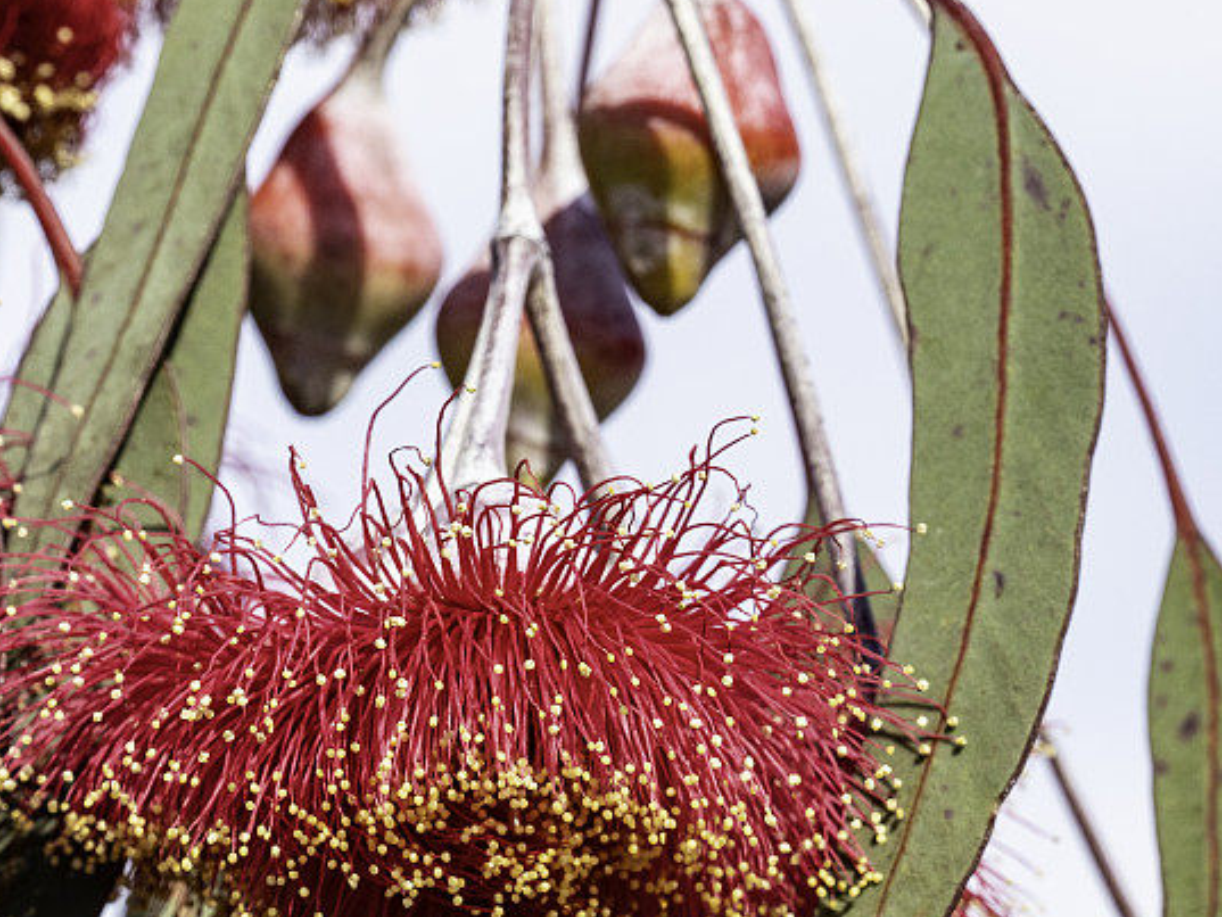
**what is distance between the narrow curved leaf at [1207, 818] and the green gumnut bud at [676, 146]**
Roughly 6 centimetres

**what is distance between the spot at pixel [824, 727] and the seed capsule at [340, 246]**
Roughly 6 centimetres

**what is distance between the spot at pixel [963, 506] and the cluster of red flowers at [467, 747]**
Roughly 3 centimetres

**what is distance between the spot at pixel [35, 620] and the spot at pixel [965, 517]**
Roughly 6 centimetres

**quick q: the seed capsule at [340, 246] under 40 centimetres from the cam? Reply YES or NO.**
YES

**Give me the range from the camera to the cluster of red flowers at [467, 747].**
Roughly 19 centimetres

